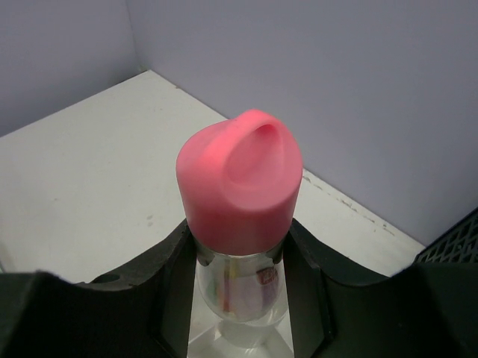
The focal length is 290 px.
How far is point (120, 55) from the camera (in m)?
0.61
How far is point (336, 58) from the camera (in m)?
0.35
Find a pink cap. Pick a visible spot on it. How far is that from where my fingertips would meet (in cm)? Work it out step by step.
Where the fingertips would meet: pixel (238, 227), depth ≈ 14.9 cm
Pink cap: pixel (240, 165), depth ≈ 9.4 cm
Forward = object depth − fingertip depth = 9.4 − 14.9 = -5.5 cm
Right of the fingertips ≈ 0.1 cm
Down from the fingertips ≈ -2.8 cm
Distance = √(forward² + right² + down²) = √((-5.5)² + 0.1² + (-2.8)²) = 6.2 cm
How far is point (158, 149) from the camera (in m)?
0.49
